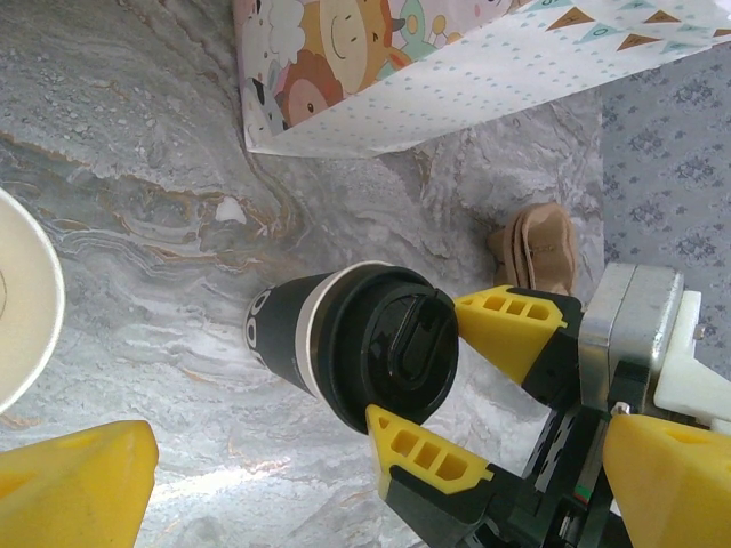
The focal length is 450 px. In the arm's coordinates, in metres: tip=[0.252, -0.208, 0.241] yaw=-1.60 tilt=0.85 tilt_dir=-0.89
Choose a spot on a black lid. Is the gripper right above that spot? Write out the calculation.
Black lid: at (390, 337)
Going straight down, the gripper lands at: (130, 352)
Gap right in the image ≈ 0.088 m
Gap up in the image ≈ 0.013 m
Image right, in the arm's axes = (cos(yaw), sin(yaw)) = (cos(-1.60), sin(-1.60)) = (-0.029, -1.000)
Image up, in the arm's axes = (-sin(yaw), cos(yaw)) = (1.000, -0.029)
Move = gap right × image right + gap up × image up = 0.088 × (-0.029, -1.000) + 0.013 × (1.000, -0.029) = (0.010, -0.088) m
Goal = tip + move = (0.252, -0.208) + (0.010, -0.088) = (0.262, -0.296) m
Length of the move = √(0.010² + (-0.088)²) = 0.089 m
Lined up (within 0.02 m)? 0.089 ≥ 0.02, so no
